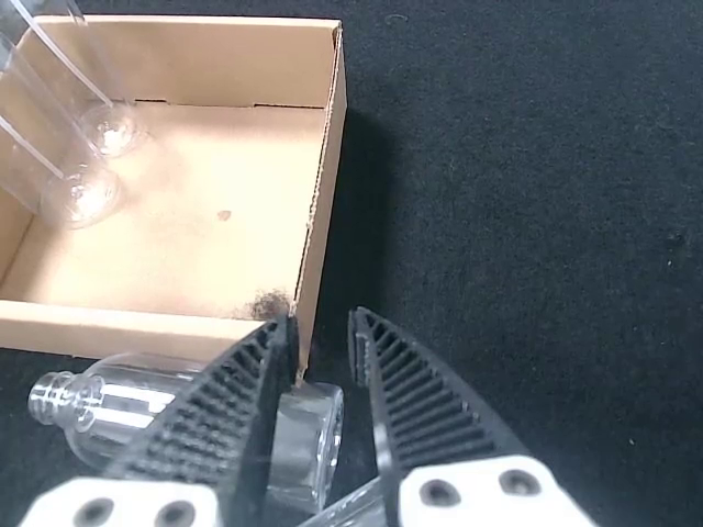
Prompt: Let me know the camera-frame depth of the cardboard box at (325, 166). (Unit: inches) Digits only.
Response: 8.0

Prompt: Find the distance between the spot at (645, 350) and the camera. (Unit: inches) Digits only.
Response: 7.8

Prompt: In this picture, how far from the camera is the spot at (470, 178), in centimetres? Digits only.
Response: 24.0

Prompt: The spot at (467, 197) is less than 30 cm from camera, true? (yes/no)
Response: yes

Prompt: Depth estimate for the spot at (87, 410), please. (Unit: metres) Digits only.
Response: 0.180

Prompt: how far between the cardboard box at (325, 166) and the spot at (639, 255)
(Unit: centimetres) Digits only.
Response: 14.0

